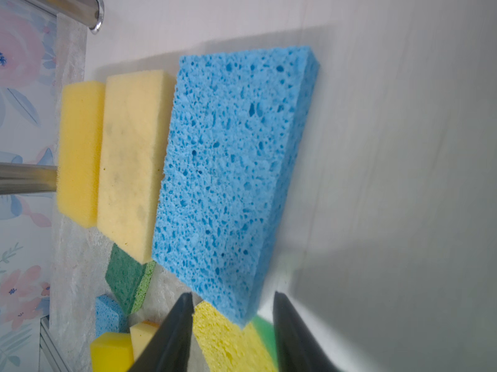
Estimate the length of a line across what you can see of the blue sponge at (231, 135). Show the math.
Actual size ≈ 11.9 cm
Edges: (194, 291), (252, 50)
Size in the image = √((252 − 194)² + (291 − 50)²) = 248 px
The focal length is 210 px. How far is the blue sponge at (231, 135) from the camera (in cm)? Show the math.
Depth = focal length × actual size ÷ size in the image = 210 × 11.9 ÷ 248 = 10.1 cm
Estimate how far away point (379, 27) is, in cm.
8.1
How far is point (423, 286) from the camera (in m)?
0.074
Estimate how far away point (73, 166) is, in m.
0.186
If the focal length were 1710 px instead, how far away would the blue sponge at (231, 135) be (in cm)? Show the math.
Depth = focal length × actual size ÷ size in the image = 1710 × 11.9 ÷ 248 = 82.1 cm
